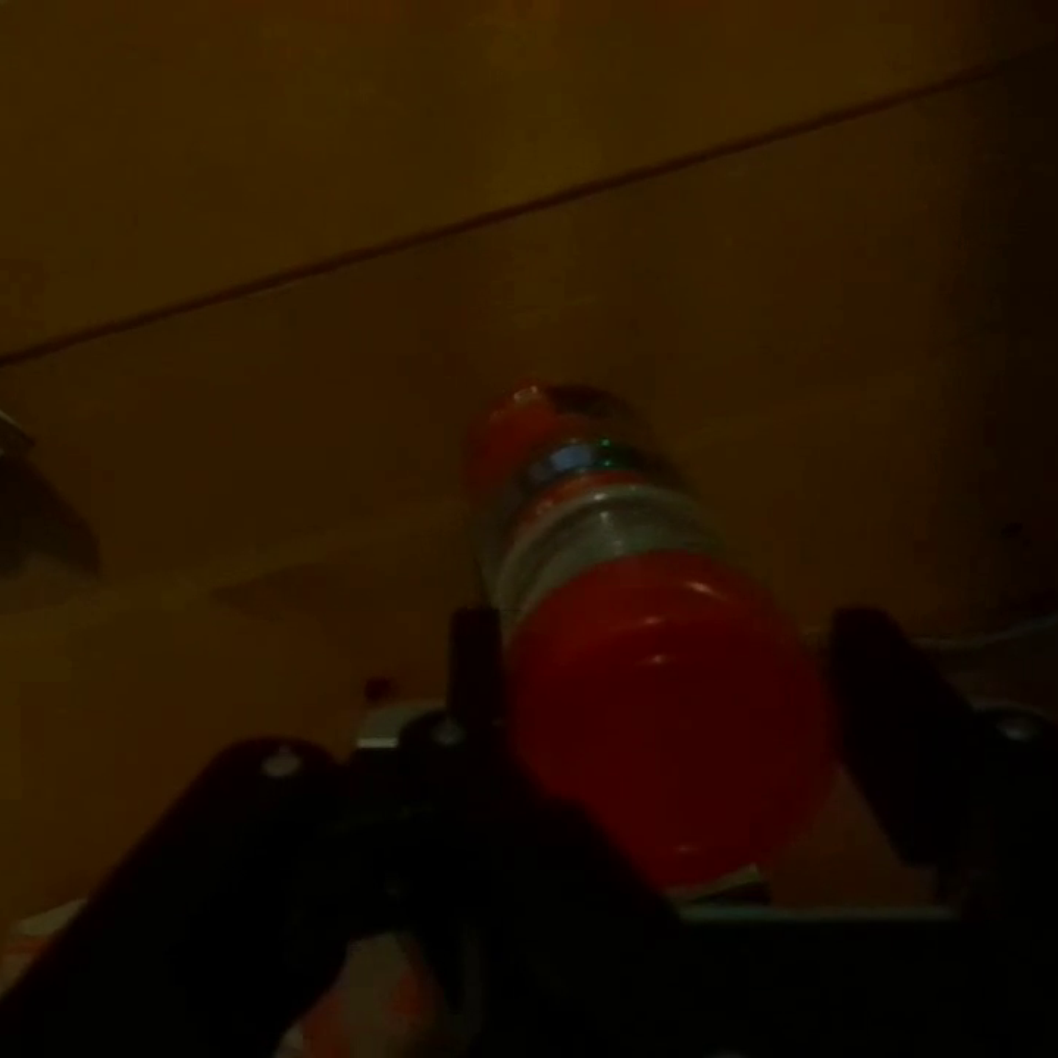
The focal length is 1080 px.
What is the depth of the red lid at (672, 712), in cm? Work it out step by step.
True size ~ 5.3 cm
Edge pixels: (568, 582), (779, 846)
Size in the image = sqrt((779 - 568)**2 + (846 - 582)**2) = 338 px
Depth = focal length * true size / size in the image = 1080 * 5.3 / 338 = 16.9 cm
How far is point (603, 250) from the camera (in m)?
0.29
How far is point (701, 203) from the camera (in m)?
0.29
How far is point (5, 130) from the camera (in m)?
0.27
